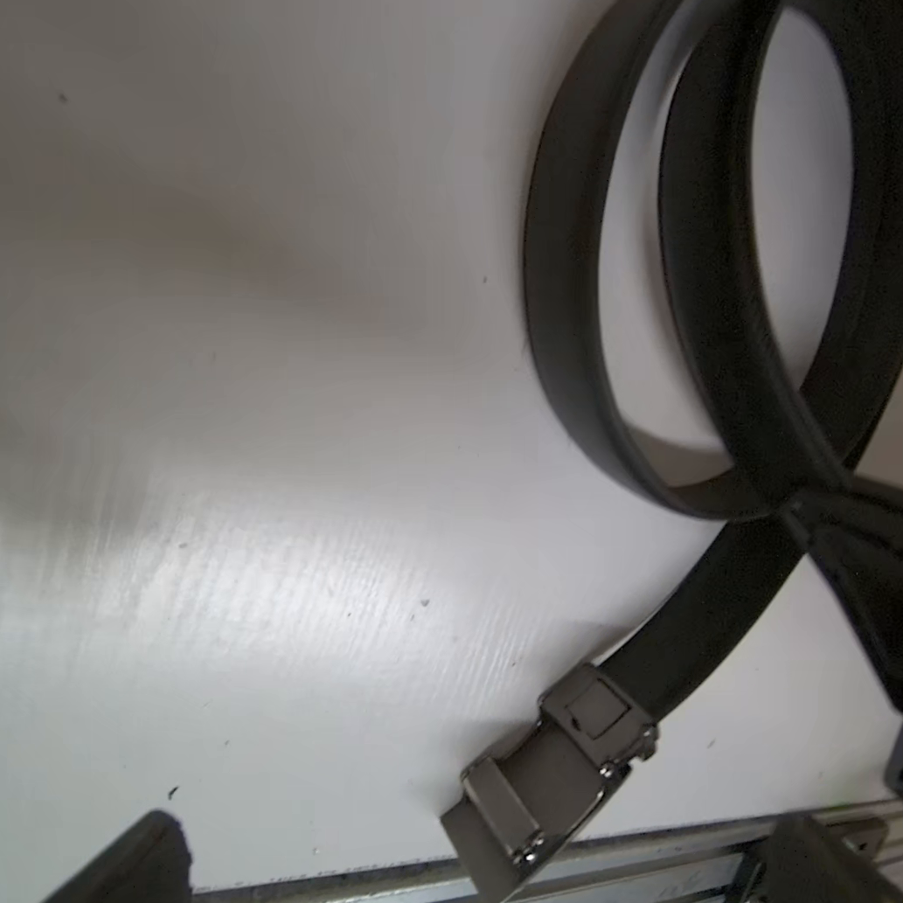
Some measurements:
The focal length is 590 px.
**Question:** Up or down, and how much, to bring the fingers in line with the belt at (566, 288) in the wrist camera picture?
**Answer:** About 66 millimeters up.

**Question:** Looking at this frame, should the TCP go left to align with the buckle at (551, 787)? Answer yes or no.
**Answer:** no

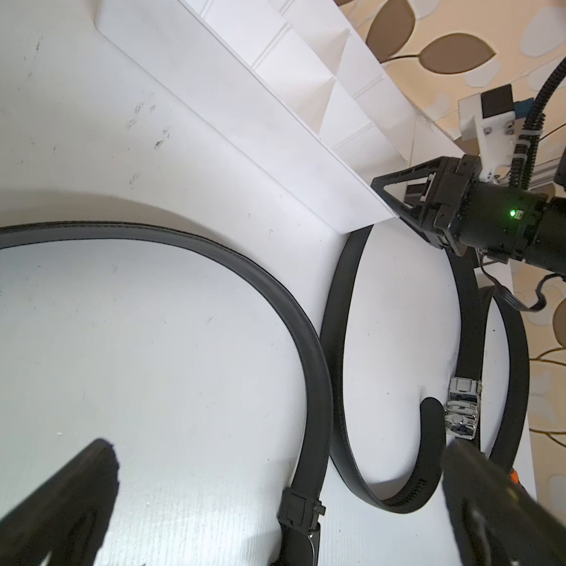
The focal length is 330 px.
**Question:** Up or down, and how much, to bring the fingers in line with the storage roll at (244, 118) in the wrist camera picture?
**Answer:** About 68 millimeters up.

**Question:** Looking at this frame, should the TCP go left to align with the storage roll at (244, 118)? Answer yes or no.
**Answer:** yes

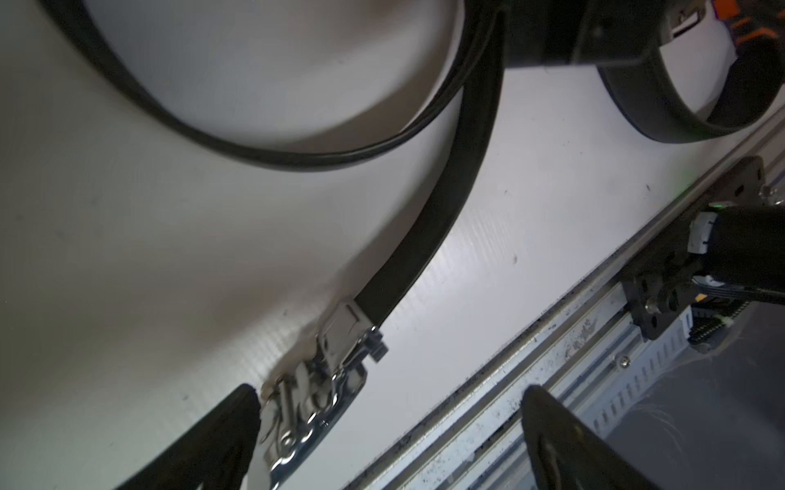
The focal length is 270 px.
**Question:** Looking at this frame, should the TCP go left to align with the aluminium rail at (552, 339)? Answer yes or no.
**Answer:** no

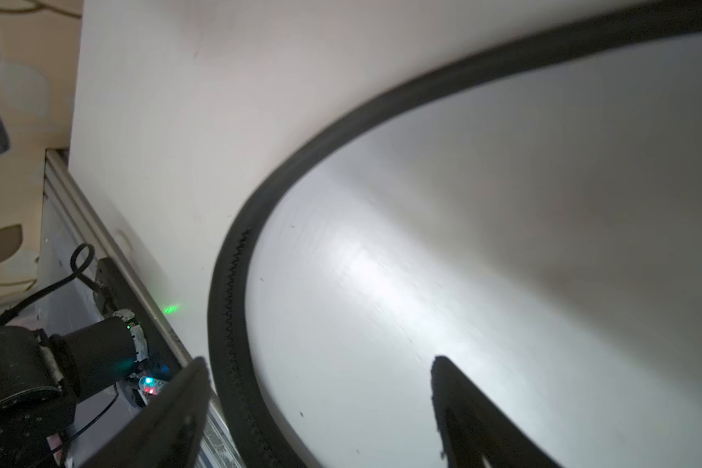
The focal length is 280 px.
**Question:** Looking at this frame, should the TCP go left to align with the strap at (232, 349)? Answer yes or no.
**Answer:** yes

